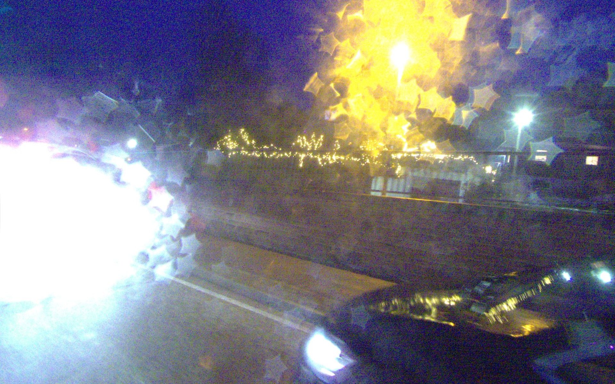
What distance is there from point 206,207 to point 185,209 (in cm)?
120

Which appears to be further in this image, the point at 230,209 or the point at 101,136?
the point at 230,209

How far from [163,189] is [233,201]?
4.06 m

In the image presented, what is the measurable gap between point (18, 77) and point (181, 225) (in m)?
7.33

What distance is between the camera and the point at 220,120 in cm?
3615

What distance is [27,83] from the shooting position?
3709 millimetres

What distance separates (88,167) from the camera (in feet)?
14.7

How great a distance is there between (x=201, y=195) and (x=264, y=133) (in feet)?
38.1

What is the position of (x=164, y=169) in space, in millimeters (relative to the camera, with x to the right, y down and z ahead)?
(-5594, -1152, 12210)

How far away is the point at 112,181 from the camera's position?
468cm

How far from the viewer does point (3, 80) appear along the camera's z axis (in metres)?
3.67

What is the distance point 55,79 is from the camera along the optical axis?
3.83m

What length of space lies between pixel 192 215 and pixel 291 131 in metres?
23.4

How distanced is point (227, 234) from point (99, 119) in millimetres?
5312

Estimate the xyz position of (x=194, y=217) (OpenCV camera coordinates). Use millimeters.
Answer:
(-3732, 524, 10338)

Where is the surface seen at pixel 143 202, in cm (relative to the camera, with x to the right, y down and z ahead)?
(-266, 3, 508)

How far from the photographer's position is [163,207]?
11.6 m

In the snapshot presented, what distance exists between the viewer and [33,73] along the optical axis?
3742mm

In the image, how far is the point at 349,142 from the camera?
79.9ft

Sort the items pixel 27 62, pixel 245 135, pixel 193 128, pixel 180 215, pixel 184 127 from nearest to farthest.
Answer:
pixel 27 62, pixel 180 215, pixel 245 135, pixel 184 127, pixel 193 128

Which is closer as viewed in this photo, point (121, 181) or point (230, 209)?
point (121, 181)

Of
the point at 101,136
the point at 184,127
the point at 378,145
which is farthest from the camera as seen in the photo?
the point at 184,127

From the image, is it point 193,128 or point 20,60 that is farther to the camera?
point 193,128
